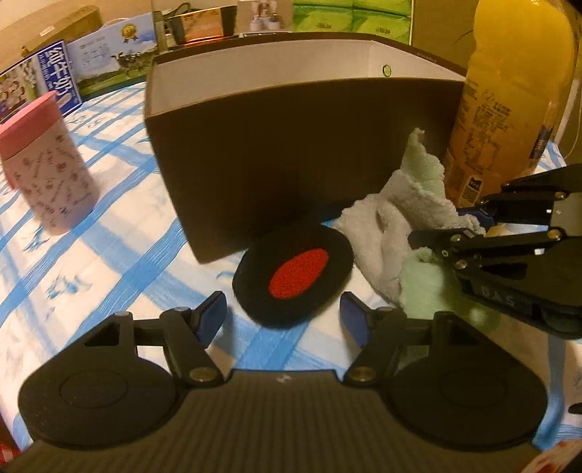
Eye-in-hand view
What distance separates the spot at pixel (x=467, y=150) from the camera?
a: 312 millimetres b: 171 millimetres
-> b
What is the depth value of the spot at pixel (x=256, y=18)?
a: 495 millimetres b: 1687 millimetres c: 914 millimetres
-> a
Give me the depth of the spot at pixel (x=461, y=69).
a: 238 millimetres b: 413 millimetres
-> a
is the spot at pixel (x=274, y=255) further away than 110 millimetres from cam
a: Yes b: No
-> a
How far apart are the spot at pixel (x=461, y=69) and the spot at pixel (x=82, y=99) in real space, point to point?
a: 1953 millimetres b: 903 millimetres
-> b
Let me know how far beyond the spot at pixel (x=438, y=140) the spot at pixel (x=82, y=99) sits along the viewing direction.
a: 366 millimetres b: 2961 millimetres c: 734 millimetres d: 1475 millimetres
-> a
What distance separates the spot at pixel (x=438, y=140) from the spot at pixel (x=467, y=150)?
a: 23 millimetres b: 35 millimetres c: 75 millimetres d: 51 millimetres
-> b
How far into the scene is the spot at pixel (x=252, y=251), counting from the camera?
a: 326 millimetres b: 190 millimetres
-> b
